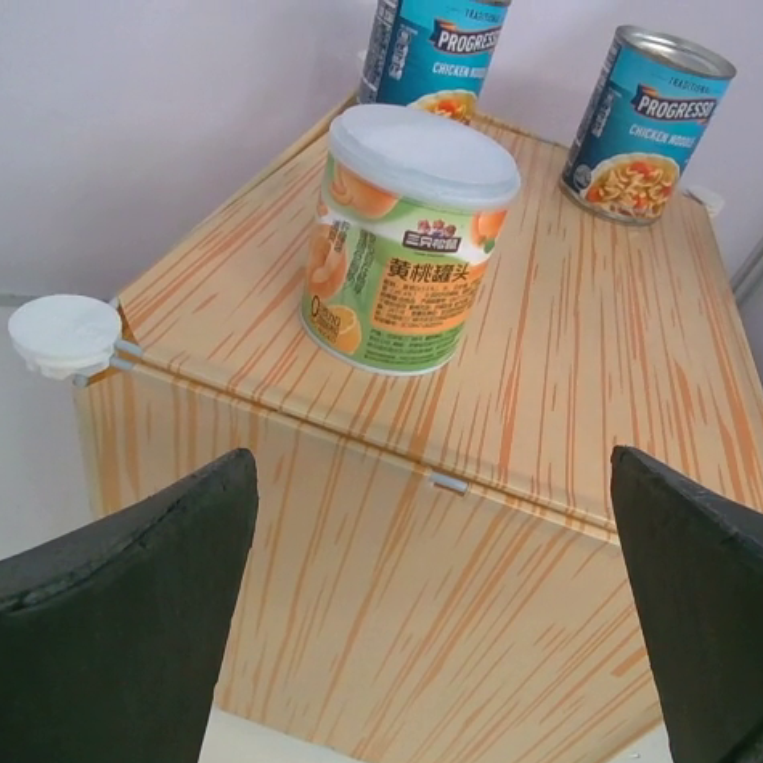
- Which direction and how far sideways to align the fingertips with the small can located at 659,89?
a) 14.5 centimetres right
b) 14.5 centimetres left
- a) 14.5 centimetres right
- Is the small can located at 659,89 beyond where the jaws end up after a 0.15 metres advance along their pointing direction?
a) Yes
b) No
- a) Yes
